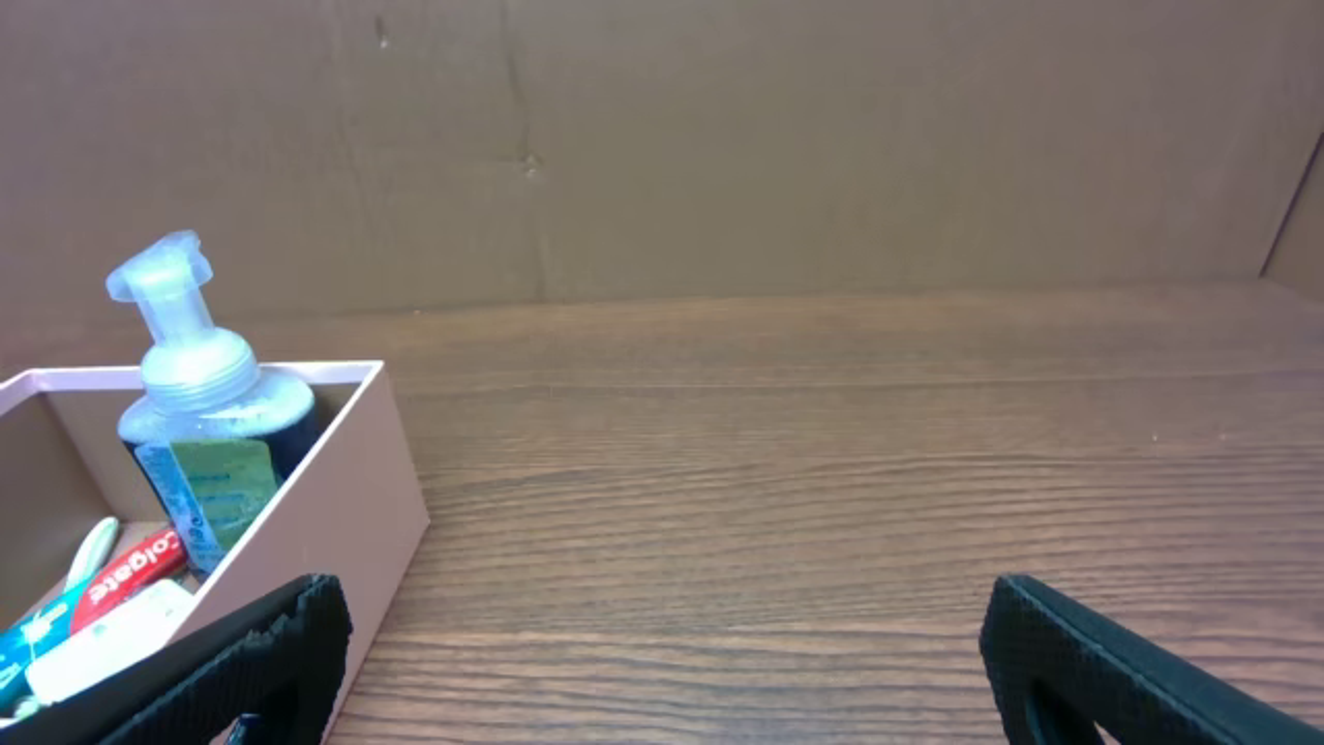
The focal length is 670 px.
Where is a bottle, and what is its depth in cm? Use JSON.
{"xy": [218, 431], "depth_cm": 28.7}
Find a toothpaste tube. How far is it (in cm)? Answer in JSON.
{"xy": [149, 561], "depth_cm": 32.5}
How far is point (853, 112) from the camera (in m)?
0.539
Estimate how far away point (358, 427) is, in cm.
29.7
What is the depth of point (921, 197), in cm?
57.3
